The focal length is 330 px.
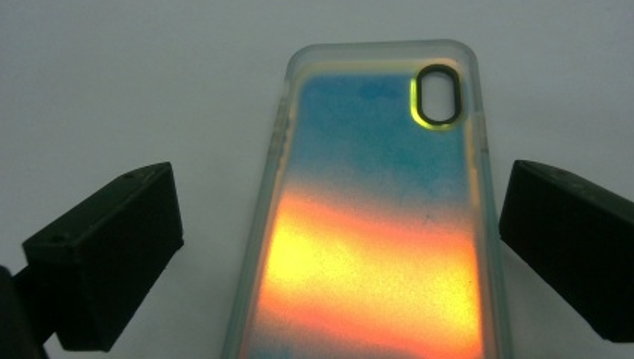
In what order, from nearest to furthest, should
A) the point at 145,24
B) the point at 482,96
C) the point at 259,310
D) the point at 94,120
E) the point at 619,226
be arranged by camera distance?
1. the point at 619,226
2. the point at 259,310
3. the point at 482,96
4. the point at 94,120
5. the point at 145,24

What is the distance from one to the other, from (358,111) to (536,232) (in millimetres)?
79

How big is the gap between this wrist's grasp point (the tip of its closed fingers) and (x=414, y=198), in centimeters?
2.5

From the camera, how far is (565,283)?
71mm

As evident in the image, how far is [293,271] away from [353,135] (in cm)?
5.7

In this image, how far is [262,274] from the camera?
0.354 feet

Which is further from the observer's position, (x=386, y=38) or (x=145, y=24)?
(x=145, y=24)

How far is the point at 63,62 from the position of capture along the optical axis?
176 mm

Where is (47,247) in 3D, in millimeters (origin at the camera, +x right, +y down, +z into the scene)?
(-45, 12, 54)

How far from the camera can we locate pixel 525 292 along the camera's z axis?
9.5 cm

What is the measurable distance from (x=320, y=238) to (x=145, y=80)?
0.122m

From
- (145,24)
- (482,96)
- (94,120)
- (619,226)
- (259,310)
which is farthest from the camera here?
(145,24)

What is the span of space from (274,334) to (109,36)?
0.185 meters

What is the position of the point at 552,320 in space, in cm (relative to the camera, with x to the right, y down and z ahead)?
(6.6, 4.0, 9.0)

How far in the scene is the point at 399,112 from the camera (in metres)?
0.131

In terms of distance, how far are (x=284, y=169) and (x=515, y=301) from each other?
0.283 ft

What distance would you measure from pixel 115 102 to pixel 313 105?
0.097 m

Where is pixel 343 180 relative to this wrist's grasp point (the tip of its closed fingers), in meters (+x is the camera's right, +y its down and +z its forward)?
(0.001, -0.006, 0.008)

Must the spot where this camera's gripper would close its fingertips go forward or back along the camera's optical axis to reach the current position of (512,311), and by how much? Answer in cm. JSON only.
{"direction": "back", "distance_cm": 1.9}

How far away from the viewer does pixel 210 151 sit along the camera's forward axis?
0.135 m

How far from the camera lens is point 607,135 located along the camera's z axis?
114 mm

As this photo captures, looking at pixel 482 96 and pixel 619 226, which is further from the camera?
pixel 482 96

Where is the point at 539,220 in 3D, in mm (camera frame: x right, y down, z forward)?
(52, 10, 75)

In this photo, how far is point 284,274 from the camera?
0.107 meters

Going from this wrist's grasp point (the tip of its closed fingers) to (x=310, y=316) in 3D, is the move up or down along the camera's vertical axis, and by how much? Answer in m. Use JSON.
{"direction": "down", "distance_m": 0.036}

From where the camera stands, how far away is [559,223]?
2.79 inches

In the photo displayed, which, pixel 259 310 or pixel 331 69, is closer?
pixel 259 310
